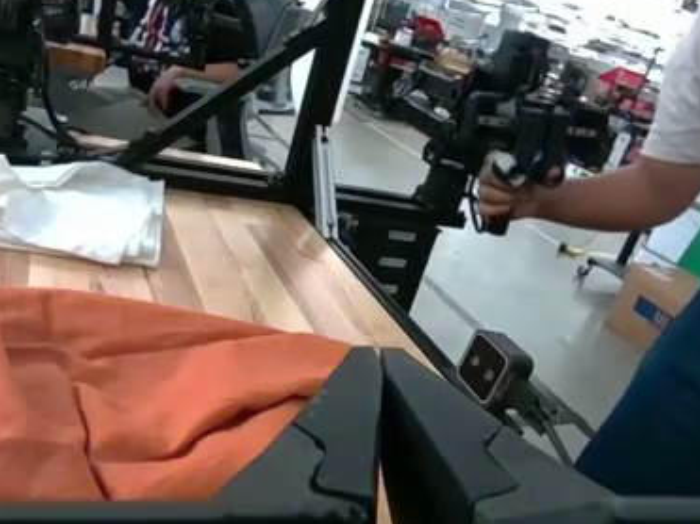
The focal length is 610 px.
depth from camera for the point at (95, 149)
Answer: 72.4 cm
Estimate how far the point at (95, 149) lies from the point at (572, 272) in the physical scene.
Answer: 372.5 cm
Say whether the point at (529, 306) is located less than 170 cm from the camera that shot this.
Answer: no
